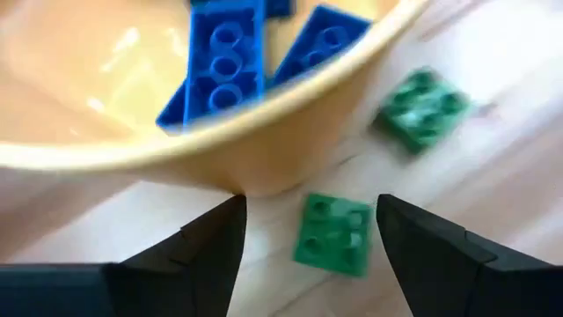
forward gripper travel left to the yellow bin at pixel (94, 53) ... 10 cm
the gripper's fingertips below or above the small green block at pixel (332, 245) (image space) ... above
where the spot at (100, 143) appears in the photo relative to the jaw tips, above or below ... above
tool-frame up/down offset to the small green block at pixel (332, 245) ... down 2 cm
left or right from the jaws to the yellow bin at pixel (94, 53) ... left
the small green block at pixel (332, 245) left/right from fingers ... right 1 cm
